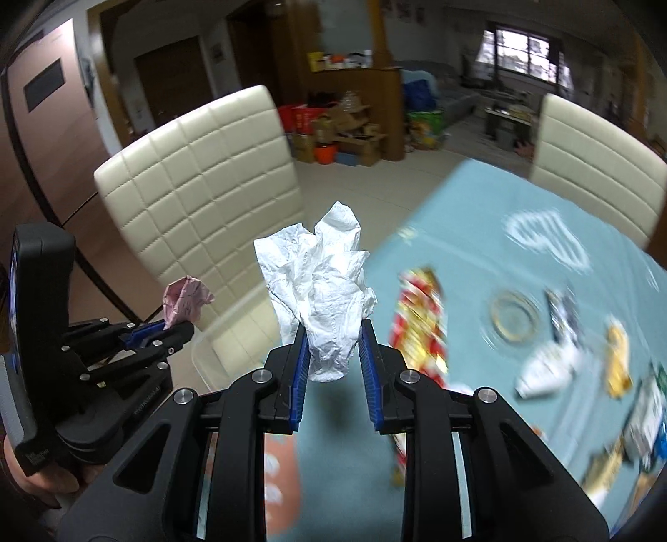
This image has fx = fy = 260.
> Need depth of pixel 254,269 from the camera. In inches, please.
24.4 inches
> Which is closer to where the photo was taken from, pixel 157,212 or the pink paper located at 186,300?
the pink paper located at 186,300
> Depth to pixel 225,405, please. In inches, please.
2.4 inches
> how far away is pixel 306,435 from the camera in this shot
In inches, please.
7.2 inches
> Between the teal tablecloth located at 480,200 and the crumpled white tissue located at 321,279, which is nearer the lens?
the crumpled white tissue
